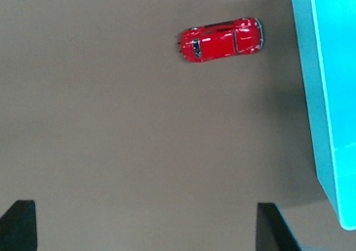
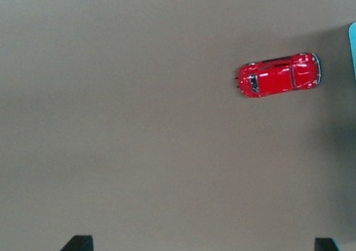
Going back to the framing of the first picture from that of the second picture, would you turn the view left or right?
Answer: right
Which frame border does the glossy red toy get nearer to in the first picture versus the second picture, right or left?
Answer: left
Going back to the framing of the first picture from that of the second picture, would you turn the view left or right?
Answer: right
